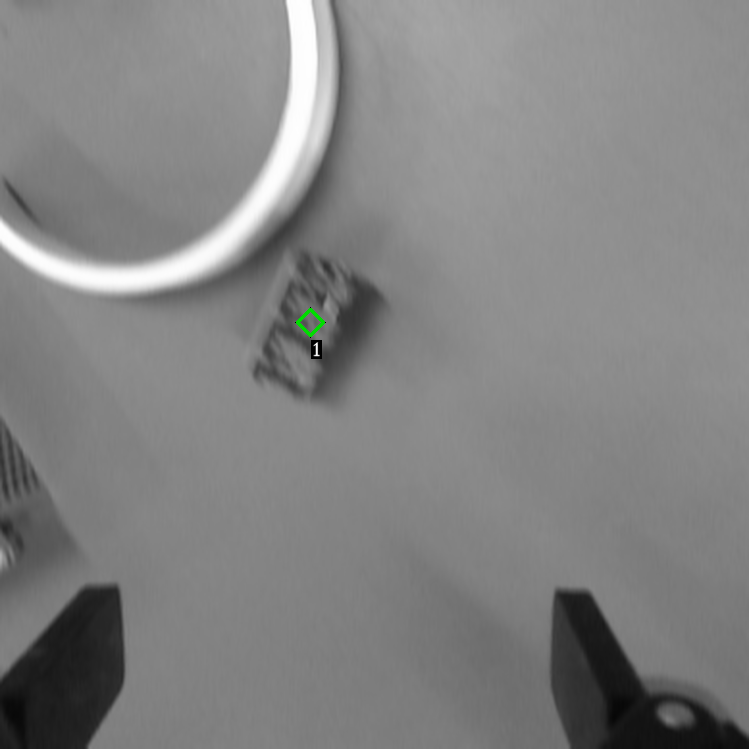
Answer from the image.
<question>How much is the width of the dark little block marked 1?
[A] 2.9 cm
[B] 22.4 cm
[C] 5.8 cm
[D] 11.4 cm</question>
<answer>A</answer>
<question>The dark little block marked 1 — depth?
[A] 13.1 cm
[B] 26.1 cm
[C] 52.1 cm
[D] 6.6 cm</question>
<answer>B</answer>
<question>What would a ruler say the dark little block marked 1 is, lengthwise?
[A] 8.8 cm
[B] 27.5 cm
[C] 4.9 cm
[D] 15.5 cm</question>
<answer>C</answer>
